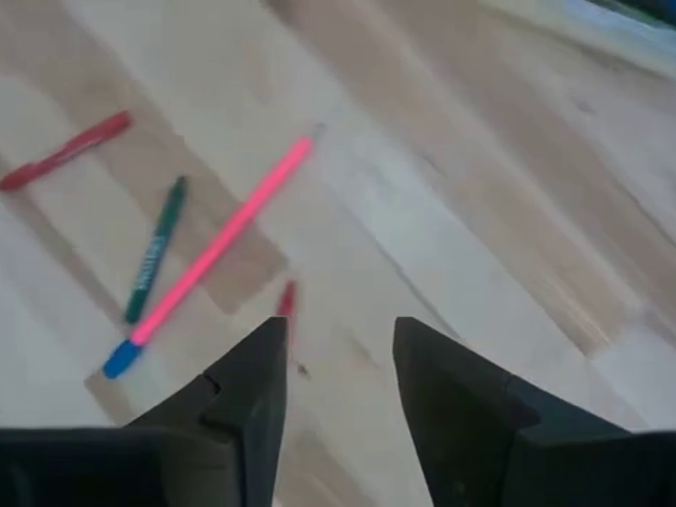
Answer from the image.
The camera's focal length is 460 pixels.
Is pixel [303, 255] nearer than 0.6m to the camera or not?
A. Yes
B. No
A
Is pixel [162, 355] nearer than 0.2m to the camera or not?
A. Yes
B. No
B
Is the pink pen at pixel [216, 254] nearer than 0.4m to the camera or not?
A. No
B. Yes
B
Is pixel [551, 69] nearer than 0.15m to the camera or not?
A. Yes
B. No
B
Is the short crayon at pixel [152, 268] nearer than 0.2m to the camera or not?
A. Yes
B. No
B
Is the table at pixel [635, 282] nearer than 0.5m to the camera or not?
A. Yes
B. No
A
